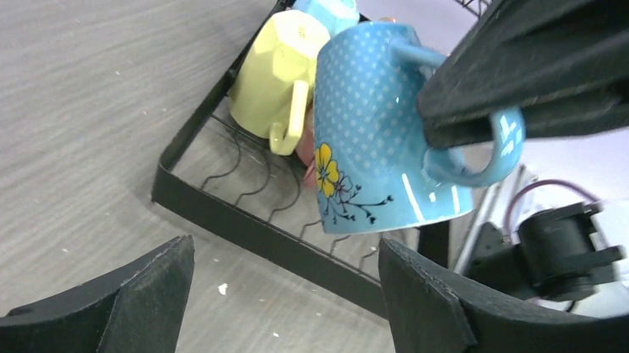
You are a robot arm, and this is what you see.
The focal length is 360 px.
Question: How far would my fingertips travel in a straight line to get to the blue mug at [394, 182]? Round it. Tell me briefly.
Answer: My estimate: 6 centimetres.

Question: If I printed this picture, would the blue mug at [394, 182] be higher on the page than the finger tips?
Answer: Yes.

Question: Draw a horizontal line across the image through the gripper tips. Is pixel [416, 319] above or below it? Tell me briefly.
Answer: Pixel [416, 319] appears below the gripper tips in the image.

